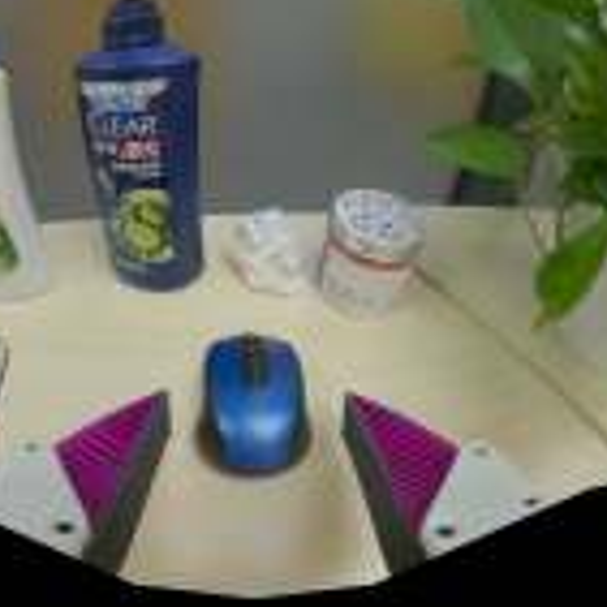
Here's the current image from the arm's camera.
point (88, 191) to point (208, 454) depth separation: 20.7cm.
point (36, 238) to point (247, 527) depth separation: 5.0cm.
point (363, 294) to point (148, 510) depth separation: 9.8cm.
